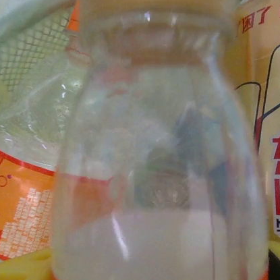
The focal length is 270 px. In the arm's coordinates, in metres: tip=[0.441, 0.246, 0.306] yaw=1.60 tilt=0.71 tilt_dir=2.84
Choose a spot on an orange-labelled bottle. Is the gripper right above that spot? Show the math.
Orange-labelled bottle: at (14, 208)
Where the gripper would land: (167, 255)
Offset right in the picture ≈ -0.055 m
Offset up in the picture ≈ 0.017 m
Picture right, in the arm's axes = (cos(yaw), sin(yaw)) = (cos(1.60), sin(1.60)) = (-0.029, 1.000)
Picture up, in the arm's axes = (-sin(yaw), cos(yaw)) = (-1.000, -0.029)
Move = offset right × picture right + offset up × picture up = -0.055 × (-0.029, 1.000) + 0.017 × (-1.000, -0.029) = (-0.015, -0.055) m
Goal = tip + move = (0.441, 0.246) + (-0.015, -0.055) = (0.426, 0.191) m
Length of the move = √((-0.015)² + (-0.055)²) = 0.057 m
Lined up (within 0.02 m)? 0.057 ≥ 0.02, so no
